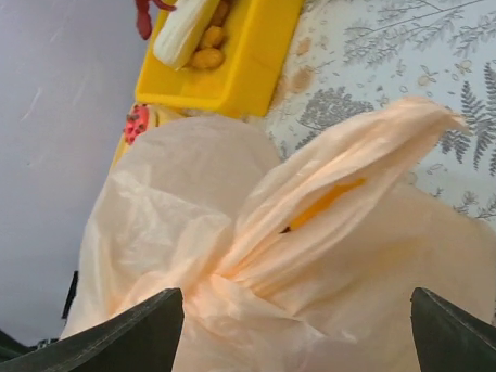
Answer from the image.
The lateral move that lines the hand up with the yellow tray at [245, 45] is 5.3 centimetres left.
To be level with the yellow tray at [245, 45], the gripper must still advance 33.1 centimetres.
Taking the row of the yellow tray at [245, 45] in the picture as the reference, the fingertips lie below it.
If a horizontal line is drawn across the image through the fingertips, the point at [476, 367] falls below it.
